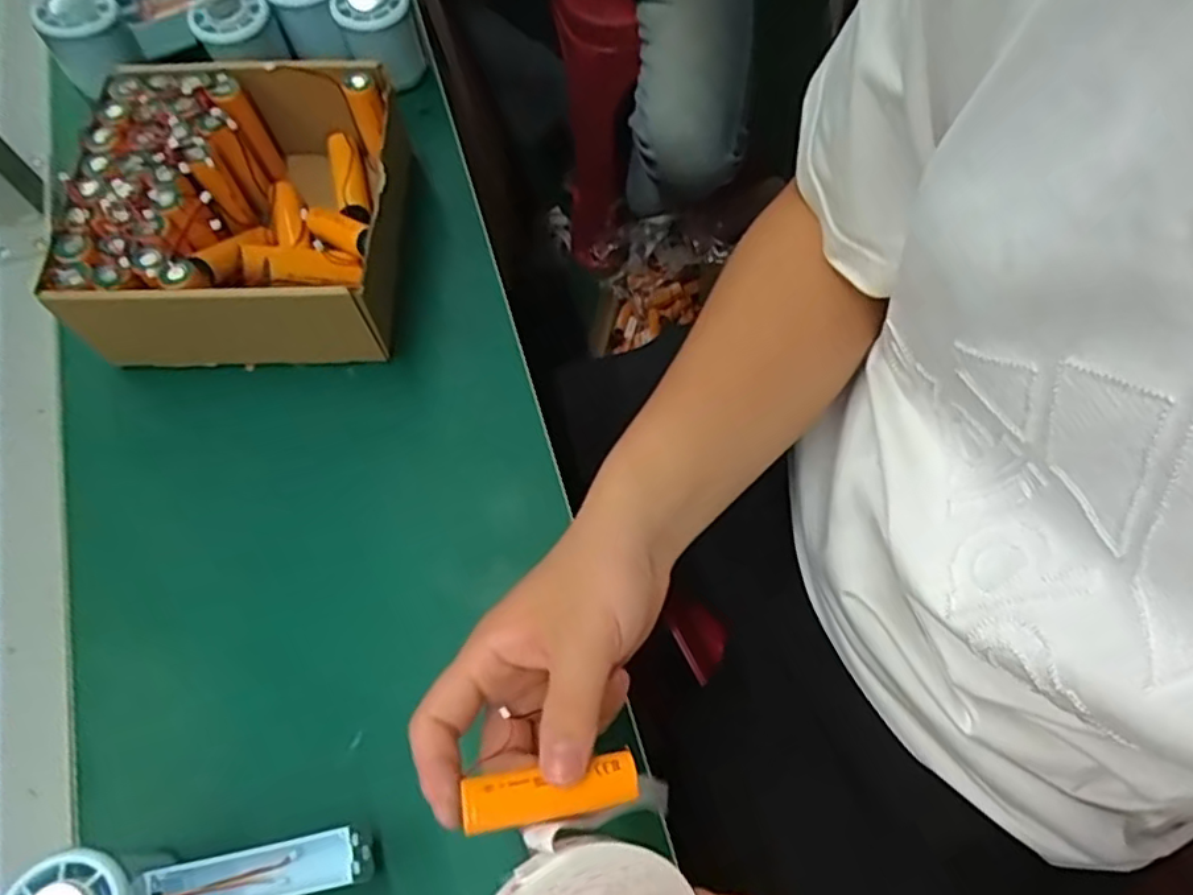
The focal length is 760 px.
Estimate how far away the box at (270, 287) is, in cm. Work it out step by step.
Opposite edges: (49, 214), (405, 214)
True size ≈ 23.9 cm
Apparent size = 405 - 49 = 356 px
Distance from the camera = focal length · true size / apparent size = 760 · 23.9 / 356 = 51.0 cm
